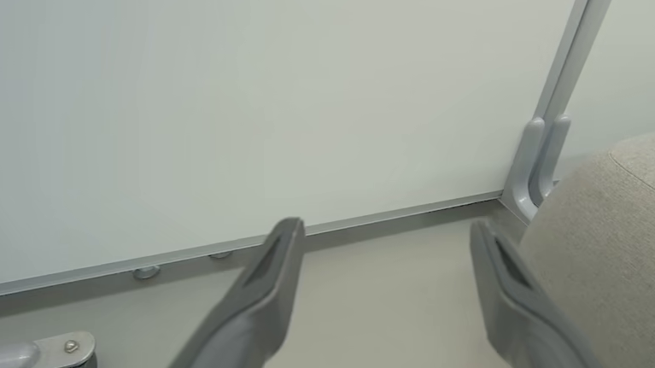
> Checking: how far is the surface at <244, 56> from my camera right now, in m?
0.495m
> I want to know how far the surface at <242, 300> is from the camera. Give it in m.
0.080m
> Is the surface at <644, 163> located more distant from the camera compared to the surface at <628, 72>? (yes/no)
No
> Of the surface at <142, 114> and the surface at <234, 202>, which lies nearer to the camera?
The surface at <142, 114>
